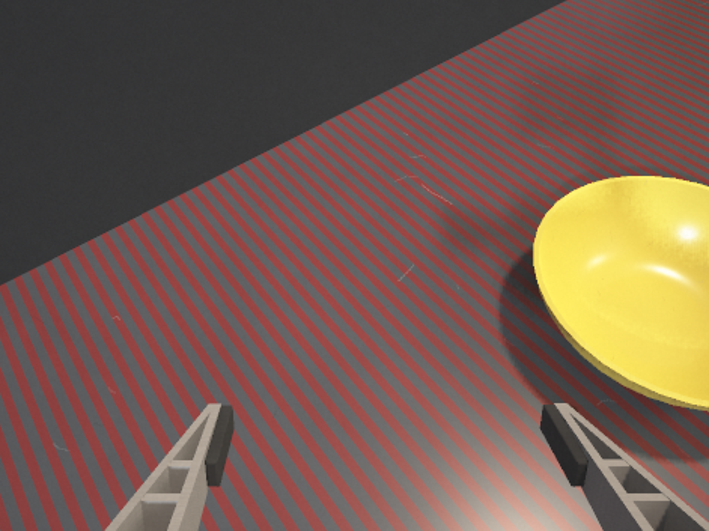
Operator: i need the depth for the bowl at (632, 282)
A rough figure will do. Reply in plain English.
Robot: Seen from the camera, the bowl lies at a depth of 0.34 m.
Operator: The bowl — left of the gripper or not? (Y/N)
Robot: N.
Operator: How far apart are the jaw tips and the spot at (497, 348)? A rough figure will do. Reply in plain English.
Robot: The straight-line distance between the gripper tips and the spot at (497, 348) is 0.23 m.
Operator: Side offset from my fingertips to the spot at (149, 328)? A rough figure will do. Reply in plain English.
Robot: The lateral move that lines the hand up with the spot at (149, 328) is 0.12 m left.
Operator: How far does the TCP still need to travel forward to reach the level of the spot at (149, 328)? A rough figure will do. Reply in plain English.
Robot: Ignoring sideways offset, the spot at (149, 328) is ahead of the fingertips along the tool axis by 0.21 m.
